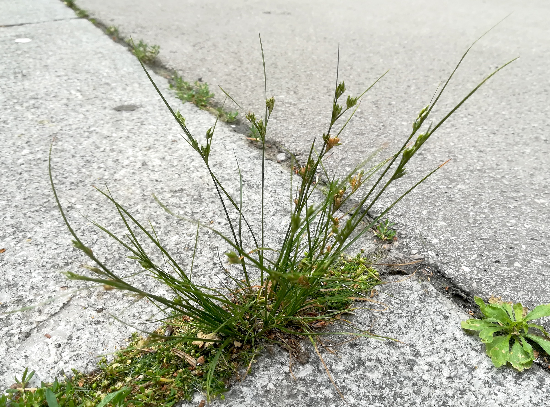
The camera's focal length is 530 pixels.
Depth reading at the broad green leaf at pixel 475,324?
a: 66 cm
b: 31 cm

b

